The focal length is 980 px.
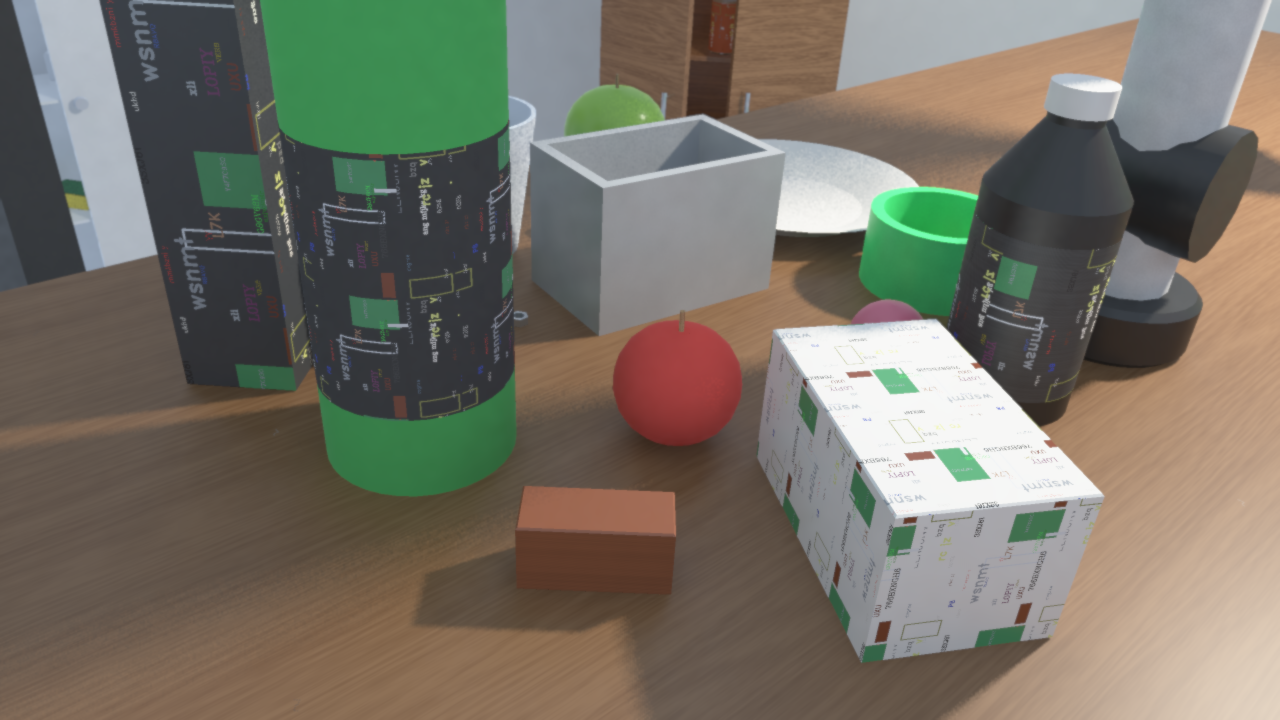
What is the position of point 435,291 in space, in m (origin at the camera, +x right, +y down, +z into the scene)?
(-0.079, -0.027, 0.379)

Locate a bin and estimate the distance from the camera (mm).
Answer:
(652, 219), 537 mm

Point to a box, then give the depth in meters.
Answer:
(920, 489), 0.333 meters

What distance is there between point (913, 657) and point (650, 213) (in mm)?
275

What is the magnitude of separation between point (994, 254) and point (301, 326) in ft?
1.123

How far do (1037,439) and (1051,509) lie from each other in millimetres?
36

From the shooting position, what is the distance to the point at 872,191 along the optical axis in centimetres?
74.6

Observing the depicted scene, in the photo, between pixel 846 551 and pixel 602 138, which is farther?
pixel 602 138

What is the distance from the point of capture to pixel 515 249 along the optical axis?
645 millimetres

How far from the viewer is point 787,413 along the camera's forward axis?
1.364 ft

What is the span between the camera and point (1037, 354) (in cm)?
47.2

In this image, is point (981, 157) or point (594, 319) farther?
point (981, 157)

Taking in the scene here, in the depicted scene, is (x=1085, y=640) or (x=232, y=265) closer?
(x=1085, y=640)

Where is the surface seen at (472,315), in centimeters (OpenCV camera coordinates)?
(-6.8, -1.8, 39.5)

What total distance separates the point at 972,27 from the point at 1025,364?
106.09 inches

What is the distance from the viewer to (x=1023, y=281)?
45.7 centimetres

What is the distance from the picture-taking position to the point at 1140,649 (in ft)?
1.210

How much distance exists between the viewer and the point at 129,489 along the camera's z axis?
421 mm

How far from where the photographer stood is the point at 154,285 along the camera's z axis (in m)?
0.582
